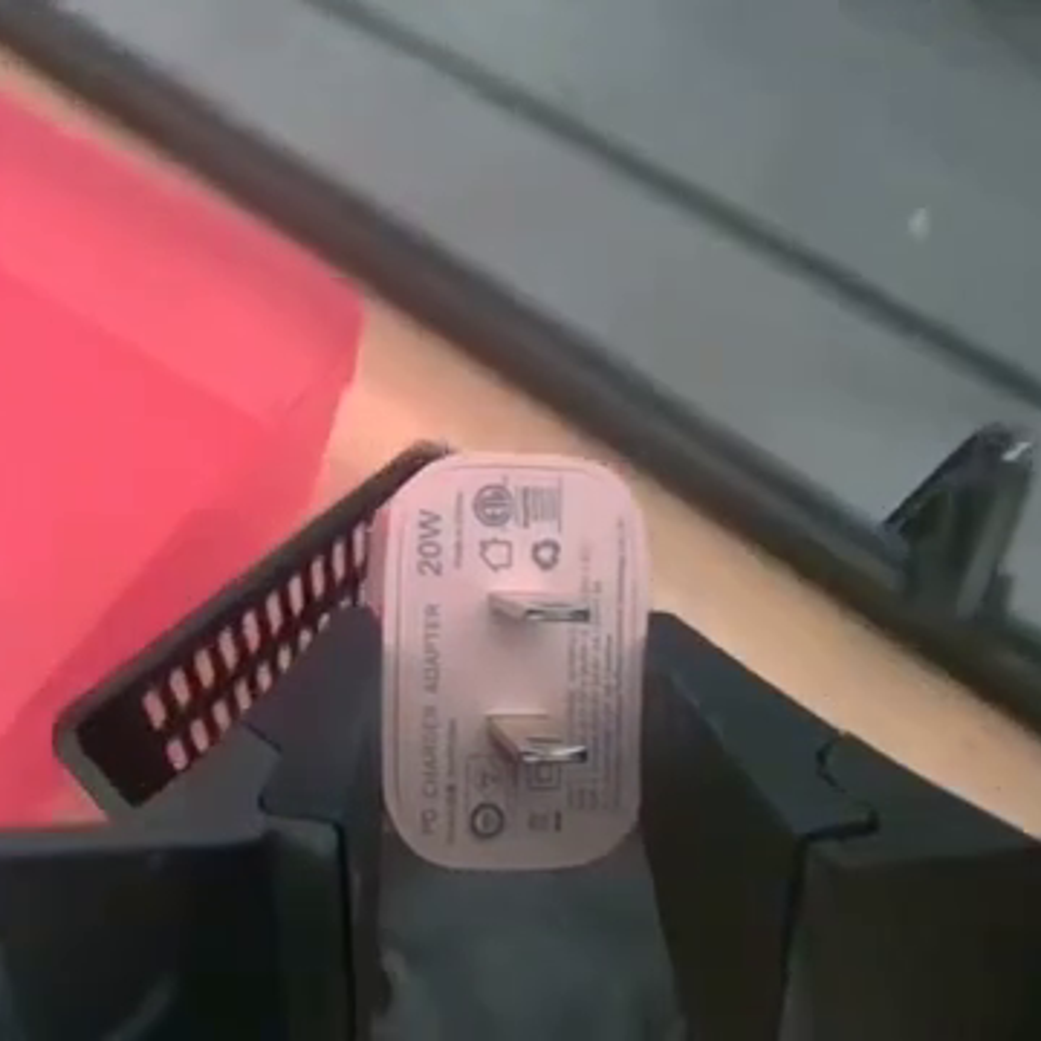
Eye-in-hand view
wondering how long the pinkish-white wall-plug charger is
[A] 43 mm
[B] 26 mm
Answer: [A] 43 mm
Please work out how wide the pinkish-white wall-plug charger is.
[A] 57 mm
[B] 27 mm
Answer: [B] 27 mm
